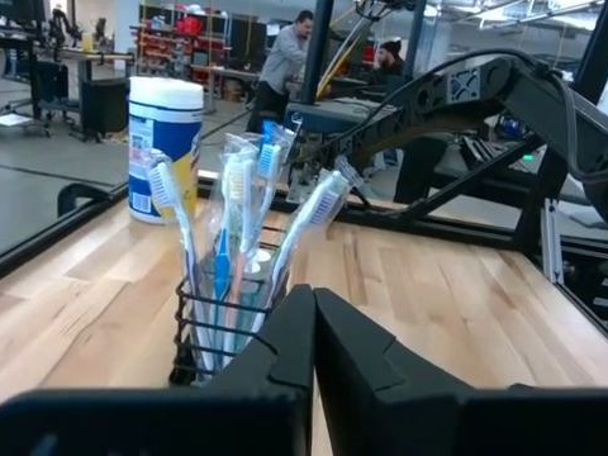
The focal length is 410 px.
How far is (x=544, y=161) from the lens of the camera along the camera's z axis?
799mm

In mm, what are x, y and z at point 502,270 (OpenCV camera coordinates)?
(358, 77, 768)

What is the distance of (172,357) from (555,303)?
59.8cm

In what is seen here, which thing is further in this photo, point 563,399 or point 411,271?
point 411,271

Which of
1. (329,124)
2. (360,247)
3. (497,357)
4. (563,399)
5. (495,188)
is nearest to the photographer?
(563,399)

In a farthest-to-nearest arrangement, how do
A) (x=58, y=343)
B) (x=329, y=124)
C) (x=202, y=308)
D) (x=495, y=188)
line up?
1. (x=329, y=124)
2. (x=495, y=188)
3. (x=58, y=343)
4. (x=202, y=308)

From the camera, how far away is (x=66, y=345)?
39.8 cm

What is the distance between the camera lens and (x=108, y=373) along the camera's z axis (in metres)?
0.376

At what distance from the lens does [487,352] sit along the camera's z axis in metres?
0.521

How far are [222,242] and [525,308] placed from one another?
0.520 m

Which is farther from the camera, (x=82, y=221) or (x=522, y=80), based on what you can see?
(x=82, y=221)

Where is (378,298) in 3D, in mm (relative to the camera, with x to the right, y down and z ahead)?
(105, 101, 597)

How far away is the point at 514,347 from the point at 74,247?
61.9cm

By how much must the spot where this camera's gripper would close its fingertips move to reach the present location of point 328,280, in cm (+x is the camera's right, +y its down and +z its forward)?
(3.3, 5.8, 51.0)

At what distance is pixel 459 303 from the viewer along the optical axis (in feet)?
2.043

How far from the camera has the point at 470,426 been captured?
3.7 centimetres

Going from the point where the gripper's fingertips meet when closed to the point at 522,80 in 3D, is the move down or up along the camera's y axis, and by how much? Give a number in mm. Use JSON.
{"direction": "up", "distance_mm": 165}

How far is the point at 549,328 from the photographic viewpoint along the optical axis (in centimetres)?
60.2

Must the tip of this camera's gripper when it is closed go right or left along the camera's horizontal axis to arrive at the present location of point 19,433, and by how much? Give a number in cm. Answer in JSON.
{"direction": "left", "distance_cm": 2.7}

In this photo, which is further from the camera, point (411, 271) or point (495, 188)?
point (495, 188)

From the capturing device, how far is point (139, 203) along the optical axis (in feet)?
2.277

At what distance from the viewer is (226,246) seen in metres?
0.339

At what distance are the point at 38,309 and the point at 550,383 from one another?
1.928 ft

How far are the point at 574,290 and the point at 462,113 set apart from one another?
659 millimetres

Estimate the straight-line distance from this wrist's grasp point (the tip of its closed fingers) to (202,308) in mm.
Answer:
246

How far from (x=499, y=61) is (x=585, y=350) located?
1.305ft

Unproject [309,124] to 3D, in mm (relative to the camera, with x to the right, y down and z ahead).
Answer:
(14, -319, 1276)
